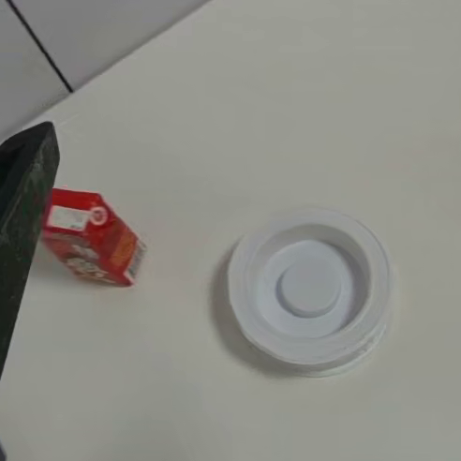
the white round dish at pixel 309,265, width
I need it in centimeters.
10.1 cm.
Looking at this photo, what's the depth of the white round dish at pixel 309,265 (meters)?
0.399 m.
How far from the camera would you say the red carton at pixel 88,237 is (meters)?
0.381 m.
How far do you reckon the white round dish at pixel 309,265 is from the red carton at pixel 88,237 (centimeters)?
14.4 cm.
